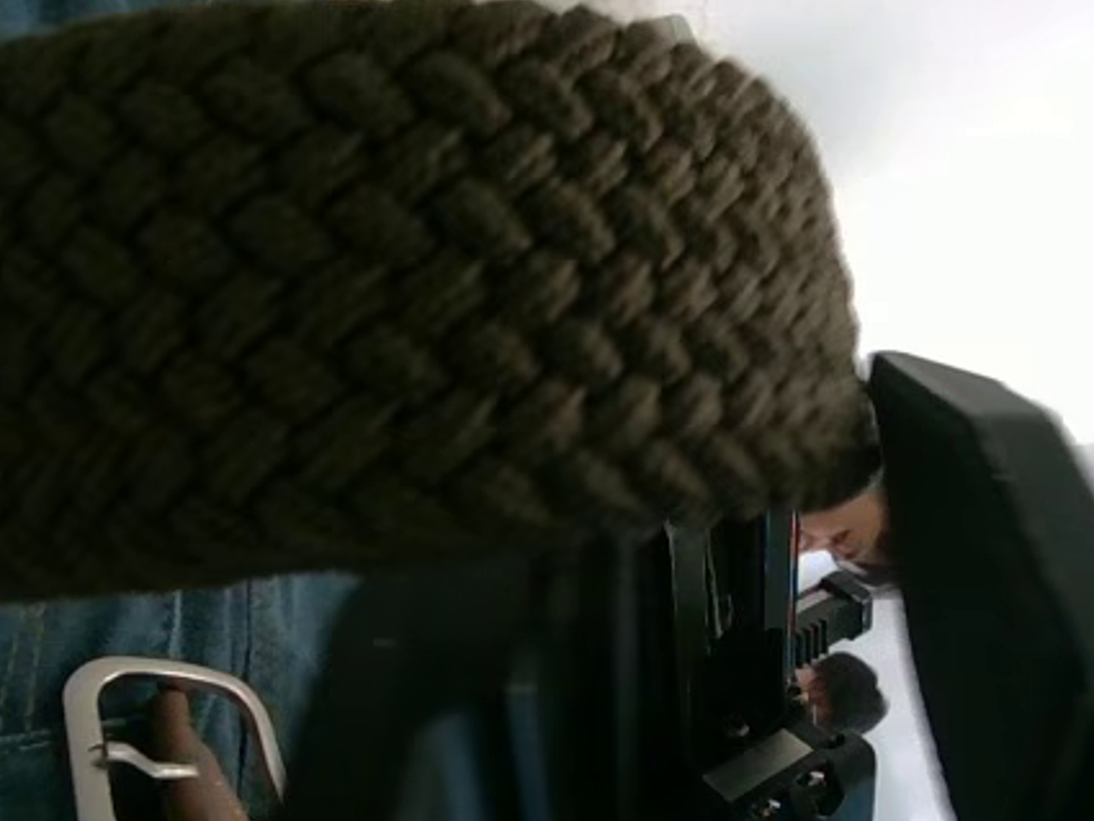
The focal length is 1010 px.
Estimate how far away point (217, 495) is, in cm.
6.1
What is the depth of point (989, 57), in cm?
101.5
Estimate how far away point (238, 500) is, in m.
0.06
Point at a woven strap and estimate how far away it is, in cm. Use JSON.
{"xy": [225, 294], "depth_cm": 6.0}
